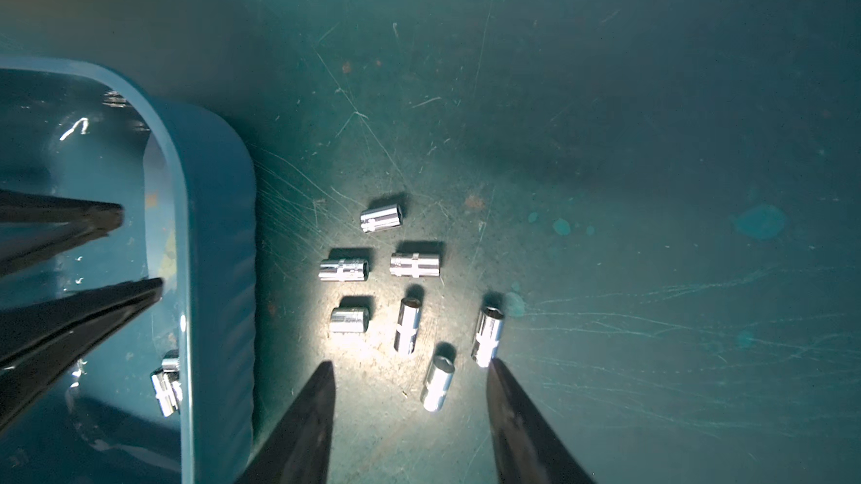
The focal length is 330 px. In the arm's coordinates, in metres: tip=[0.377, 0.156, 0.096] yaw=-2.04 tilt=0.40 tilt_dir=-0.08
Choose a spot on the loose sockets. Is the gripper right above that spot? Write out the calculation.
Loose sockets: pixel (415, 265)
Spot straight below the gripper: (429, 289)
Offset right in the picture ≈ -0.006 m
Offset up in the picture ≈ 0.015 m
Picture right, in the arm's axes = (cos(yaw), sin(yaw)) = (cos(-2.04), sin(-2.04)) = (-0.452, -0.892)
Picture up, in the arm's axes = (-sin(yaw), cos(yaw)) = (0.892, -0.452)
Move = offset right × picture right + offset up × picture up = -0.006 × (-0.452, -0.892) + 0.015 × (0.892, -0.452) = (0.016, -0.001) m
Goal = tip + move = (0.377, 0.156) + (0.016, -0.001) = (0.393, 0.155) m
Distance to move = √(0.016² + (-0.001)²) = 0.016 m
Lined up (within 0.02 m)? 0.016 < 0.02, so yes
